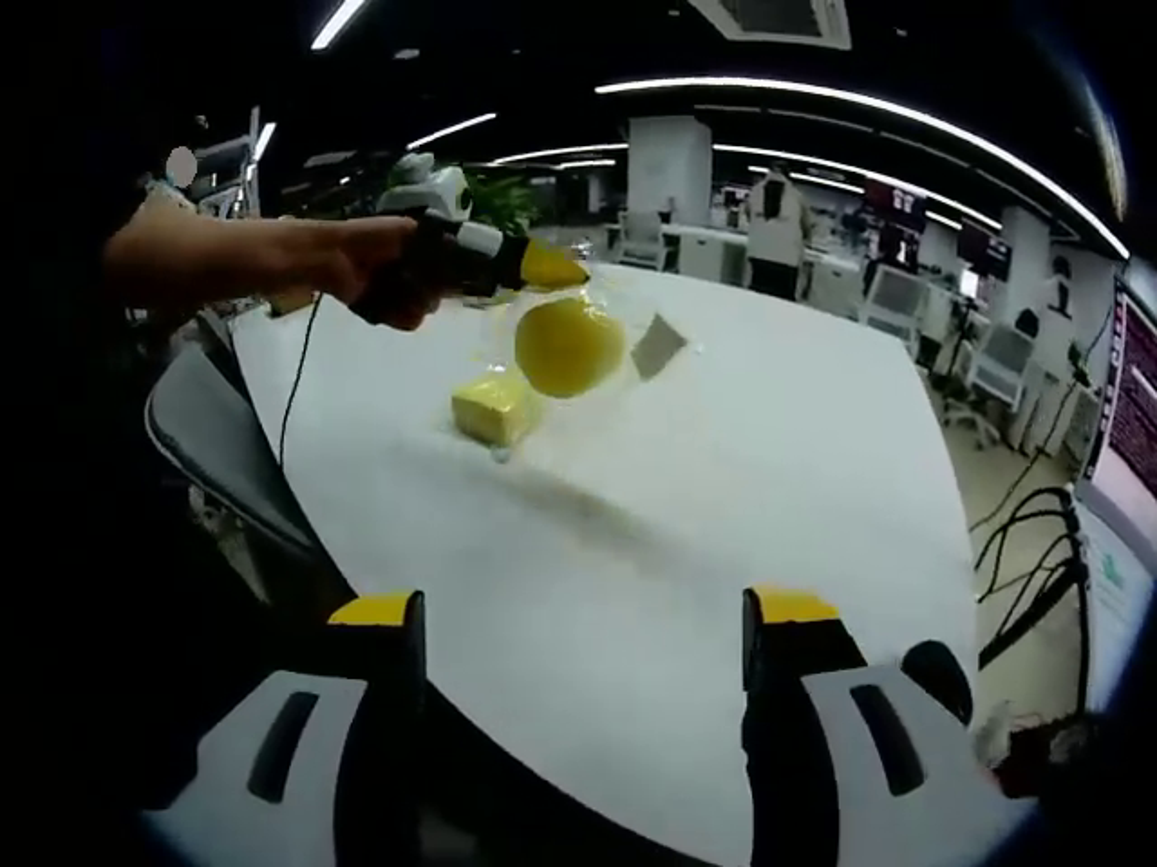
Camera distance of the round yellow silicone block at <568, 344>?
about 262 millimetres

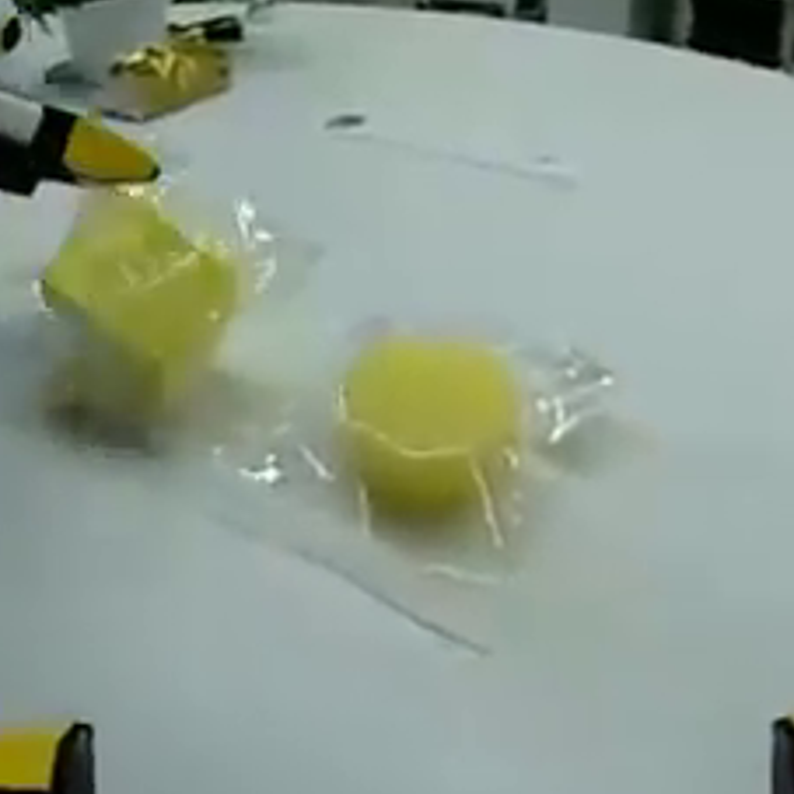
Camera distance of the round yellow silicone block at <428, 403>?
about 304 millimetres

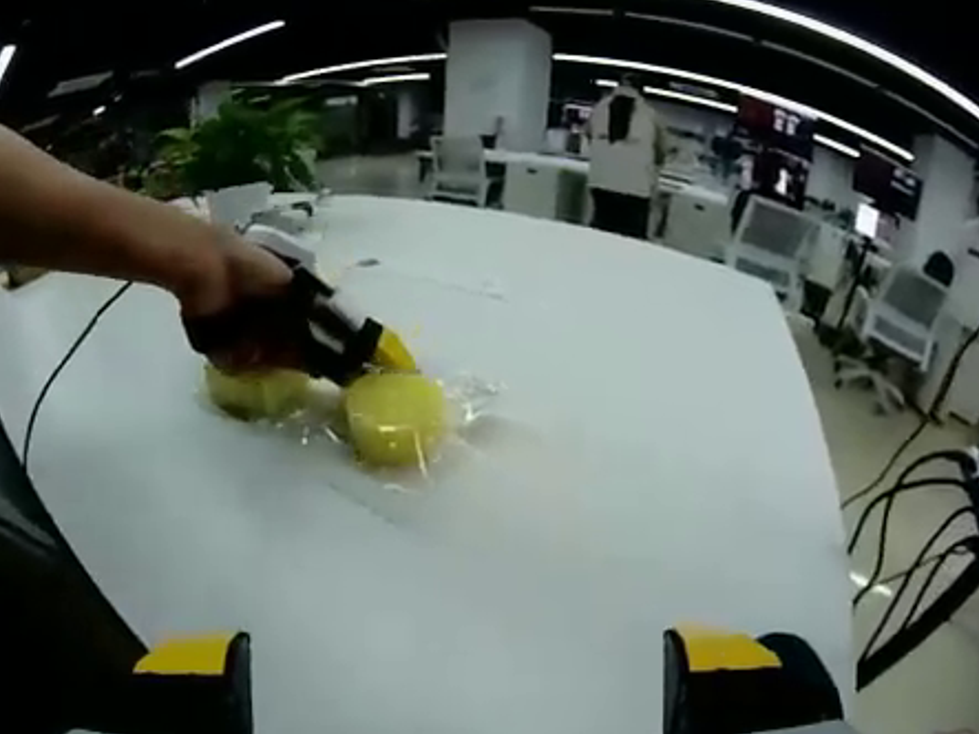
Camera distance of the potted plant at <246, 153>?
about 789 millimetres

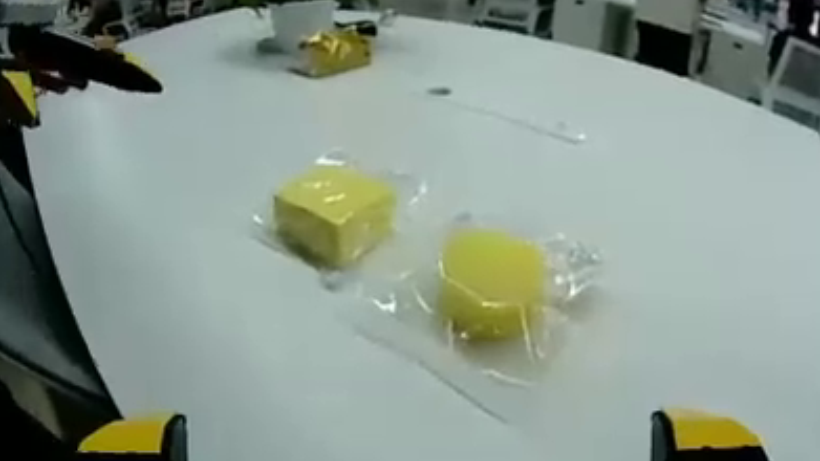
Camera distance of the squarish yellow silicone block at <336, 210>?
about 348 millimetres

